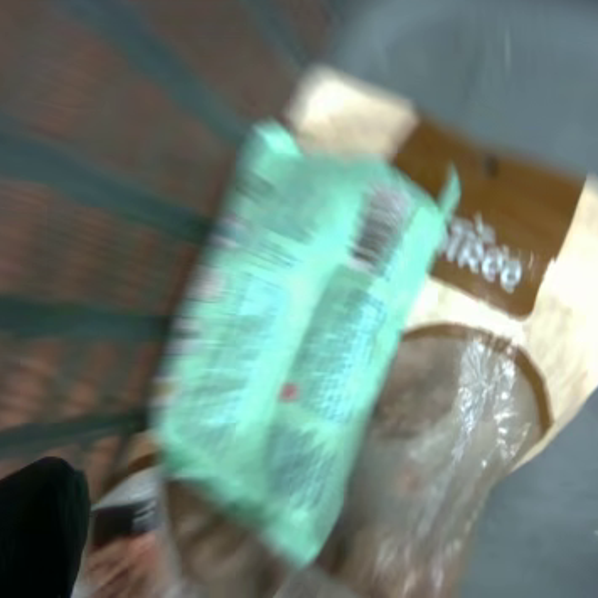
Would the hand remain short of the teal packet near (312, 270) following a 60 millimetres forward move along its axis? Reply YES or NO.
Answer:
YES.
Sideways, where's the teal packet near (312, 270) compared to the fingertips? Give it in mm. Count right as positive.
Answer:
-10
